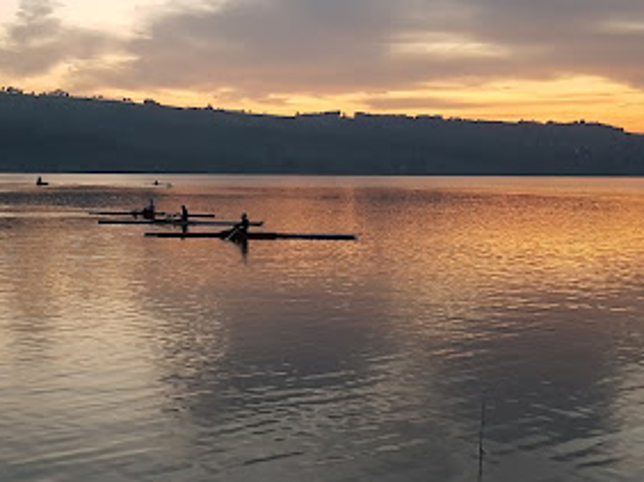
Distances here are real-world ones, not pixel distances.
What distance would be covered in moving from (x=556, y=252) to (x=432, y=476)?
61.4 metres

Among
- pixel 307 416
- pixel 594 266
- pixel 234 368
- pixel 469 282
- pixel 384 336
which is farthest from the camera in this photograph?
pixel 594 266

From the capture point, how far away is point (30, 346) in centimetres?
3257

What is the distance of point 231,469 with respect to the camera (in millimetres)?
19816

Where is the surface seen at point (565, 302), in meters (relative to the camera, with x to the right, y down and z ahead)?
(11.55, 2.94, 49.80)

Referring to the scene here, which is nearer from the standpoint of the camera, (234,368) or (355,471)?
(355,471)

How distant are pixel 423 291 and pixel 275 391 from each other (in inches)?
1003

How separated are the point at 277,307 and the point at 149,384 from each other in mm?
17761

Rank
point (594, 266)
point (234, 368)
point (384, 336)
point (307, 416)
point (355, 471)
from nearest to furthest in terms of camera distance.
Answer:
point (355, 471), point (307, 416), point (234, 368), point (384, 336), point (594, 266)

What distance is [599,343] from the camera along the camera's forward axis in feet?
125

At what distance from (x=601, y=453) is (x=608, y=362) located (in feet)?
39.8

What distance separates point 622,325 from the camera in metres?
43.0

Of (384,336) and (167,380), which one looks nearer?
(167,380)

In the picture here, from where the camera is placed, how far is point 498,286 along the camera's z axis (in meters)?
55.7

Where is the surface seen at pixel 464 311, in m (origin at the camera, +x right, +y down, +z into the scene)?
(6.23, 3.15, 45.49)

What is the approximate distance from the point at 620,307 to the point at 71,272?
94.7 ft

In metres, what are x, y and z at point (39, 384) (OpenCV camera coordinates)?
(-7.88, 4.05, 26.75)

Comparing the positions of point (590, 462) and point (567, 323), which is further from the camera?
point (567, 323)

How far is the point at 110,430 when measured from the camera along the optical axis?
22240mm

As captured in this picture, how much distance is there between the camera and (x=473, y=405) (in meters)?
27.3

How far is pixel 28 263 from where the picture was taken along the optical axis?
59.0m

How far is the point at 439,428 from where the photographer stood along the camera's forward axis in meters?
24.5

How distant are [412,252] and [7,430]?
55.7m
